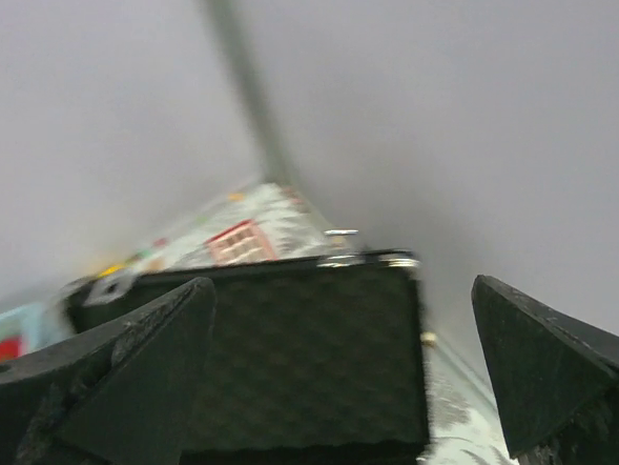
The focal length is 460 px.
Q1. For this image, determine the depth of pixel (x=190, y=154). Give it in millimeters. Just the number.
A1. 645

Q2. Is pixel (x=475, y=92) nearer to the point the photo was taken from than pixel (x=448, y=340)?
A2. Yes.

Q3. So how far away from us is pixel (x=89, y=450) in this picture (millimeters)? Just the number.
A3. 81

